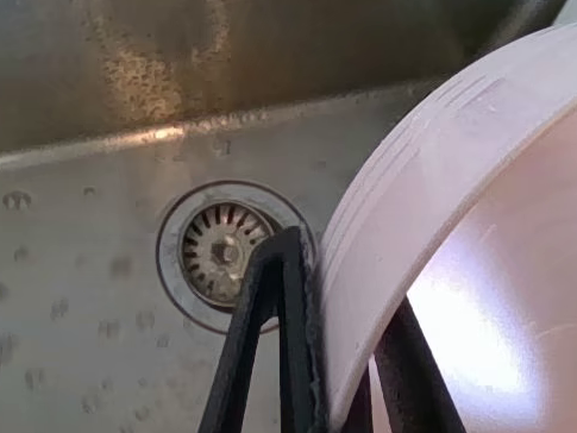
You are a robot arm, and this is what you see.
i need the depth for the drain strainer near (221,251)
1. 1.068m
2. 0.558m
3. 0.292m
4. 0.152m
2.
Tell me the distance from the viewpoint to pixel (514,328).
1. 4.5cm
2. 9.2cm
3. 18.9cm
3.
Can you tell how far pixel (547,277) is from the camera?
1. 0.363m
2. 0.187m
2.
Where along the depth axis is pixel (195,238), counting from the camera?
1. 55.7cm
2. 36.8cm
1.
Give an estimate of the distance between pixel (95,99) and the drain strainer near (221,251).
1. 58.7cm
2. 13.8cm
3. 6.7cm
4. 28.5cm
2.
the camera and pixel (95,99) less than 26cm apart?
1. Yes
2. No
2.
